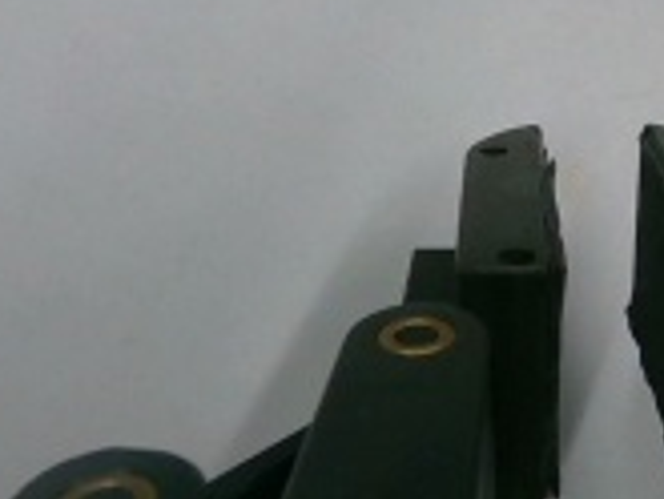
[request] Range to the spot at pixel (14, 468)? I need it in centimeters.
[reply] 11.3
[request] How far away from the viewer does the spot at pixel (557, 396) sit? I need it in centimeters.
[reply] 8.4
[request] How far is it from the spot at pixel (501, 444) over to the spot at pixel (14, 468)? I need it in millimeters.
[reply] 61
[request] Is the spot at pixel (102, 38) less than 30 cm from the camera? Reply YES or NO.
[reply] YES
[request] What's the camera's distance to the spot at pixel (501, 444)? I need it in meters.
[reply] 0.082
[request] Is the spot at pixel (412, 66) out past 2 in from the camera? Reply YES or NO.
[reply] YES
